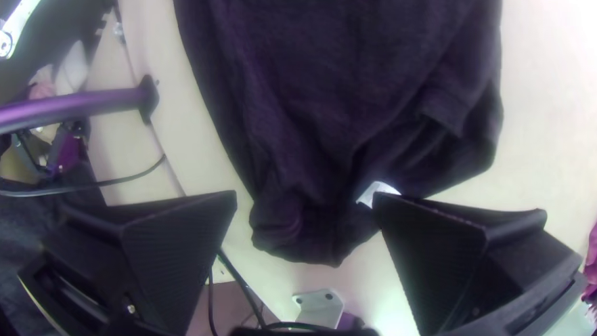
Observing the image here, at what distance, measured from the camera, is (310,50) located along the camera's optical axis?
13.3cm

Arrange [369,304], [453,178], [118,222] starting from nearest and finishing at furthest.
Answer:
[118,222]
[453,178]
[369,304]

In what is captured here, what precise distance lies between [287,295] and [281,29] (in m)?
0.261

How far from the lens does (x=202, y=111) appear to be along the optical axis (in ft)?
0.684

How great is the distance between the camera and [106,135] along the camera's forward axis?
1.103ft

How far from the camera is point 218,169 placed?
22.0 cm

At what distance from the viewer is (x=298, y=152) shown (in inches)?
5.69

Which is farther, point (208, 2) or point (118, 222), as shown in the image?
point (208, 2)

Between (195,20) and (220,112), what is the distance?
0.089 m

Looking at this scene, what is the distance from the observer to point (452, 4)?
0.091 m

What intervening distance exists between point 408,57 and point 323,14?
5.9 centimetres

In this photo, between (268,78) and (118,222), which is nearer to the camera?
(118,222)

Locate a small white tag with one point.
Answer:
(377, 192)

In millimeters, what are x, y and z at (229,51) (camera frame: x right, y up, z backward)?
(-51, 83, -148)

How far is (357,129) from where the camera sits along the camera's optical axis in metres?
0.132

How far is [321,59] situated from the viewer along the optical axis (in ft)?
0.433

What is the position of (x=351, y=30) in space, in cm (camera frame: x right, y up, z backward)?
(3.2, 8.1, -11.8)

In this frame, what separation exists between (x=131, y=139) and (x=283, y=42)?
29.0 centimetres
